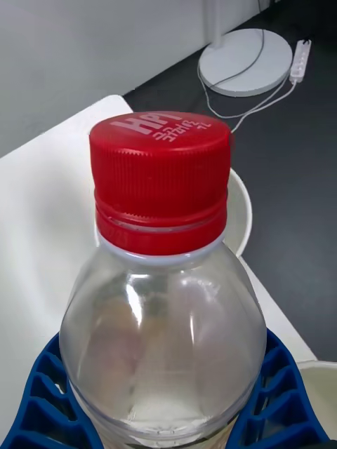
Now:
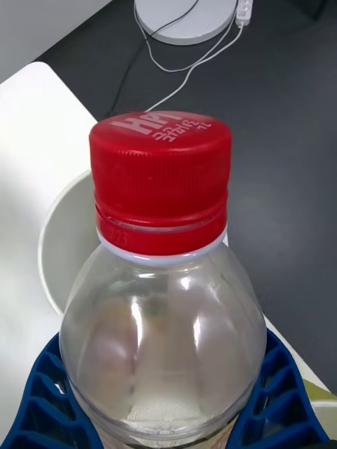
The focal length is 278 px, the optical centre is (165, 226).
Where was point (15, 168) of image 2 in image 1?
[82, 173]
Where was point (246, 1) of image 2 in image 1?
[301, 62]
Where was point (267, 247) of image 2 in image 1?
[306, 288]
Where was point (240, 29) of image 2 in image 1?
[293, 85]
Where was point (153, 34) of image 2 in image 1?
[212, 87]
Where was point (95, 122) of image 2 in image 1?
hidden
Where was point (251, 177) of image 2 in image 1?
[294, 217]
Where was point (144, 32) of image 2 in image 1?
[204, 85]
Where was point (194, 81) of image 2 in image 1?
[246, 126]
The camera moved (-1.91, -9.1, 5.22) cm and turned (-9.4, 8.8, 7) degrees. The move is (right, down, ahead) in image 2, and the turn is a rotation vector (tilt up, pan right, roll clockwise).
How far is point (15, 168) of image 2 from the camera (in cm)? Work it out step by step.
Same point in image 1: (82, 173)
Lens distortion: small
Without the rotation = (82, 173) rotated by (9.4, -8.8, -7) degrees = (18, 133)
Shift in y = 133 - 168 = -35 px
Pixels from centre = 133 - 226 = -93 px
Depth = (focal length * move down - pixels from centre * move ahead) / shift = (278 * (-9.1) - (-93) * 5.22) / (-35) = (-2529.8 - (-485.46)) / (-35) = -2044.34 / (-35) = 58.4 cm
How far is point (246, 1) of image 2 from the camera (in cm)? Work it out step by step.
Same point in image 1: (301, 62)
Lens distortion: too large to triangulate
Depth: about 144.9 cm
